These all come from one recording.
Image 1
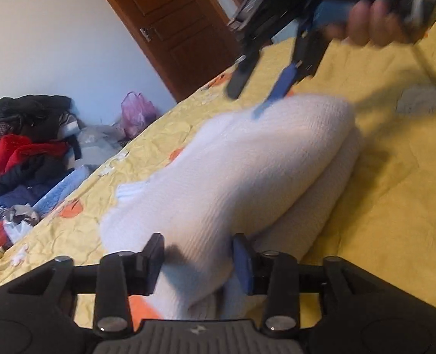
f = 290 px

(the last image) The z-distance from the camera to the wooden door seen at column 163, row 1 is 221.2 cm.
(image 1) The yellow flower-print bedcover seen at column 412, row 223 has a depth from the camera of 16.3 cm.
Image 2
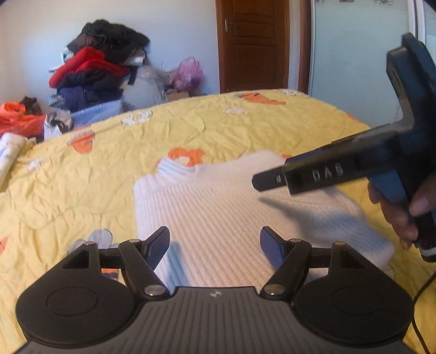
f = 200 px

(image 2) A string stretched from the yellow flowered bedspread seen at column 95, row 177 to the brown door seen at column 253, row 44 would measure 235.7 cm.
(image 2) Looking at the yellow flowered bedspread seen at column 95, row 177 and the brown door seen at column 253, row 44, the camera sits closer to the yellow flowered bedspread.
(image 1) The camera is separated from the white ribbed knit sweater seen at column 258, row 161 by 17.8 cm.
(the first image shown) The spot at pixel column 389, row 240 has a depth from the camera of 16.5 cm.
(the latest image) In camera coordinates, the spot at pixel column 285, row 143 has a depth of 39.5 cm.
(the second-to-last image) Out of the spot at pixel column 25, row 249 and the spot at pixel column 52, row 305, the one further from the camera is the spot at pixel column 25, row 249.
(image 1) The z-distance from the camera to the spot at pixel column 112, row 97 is 225.9 cm.
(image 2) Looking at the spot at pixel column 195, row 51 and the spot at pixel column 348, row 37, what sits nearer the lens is the spot at pixel column 348, row 37.
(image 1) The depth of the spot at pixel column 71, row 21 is 193.4 cm.
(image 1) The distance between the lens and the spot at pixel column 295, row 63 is 27.6 cm.
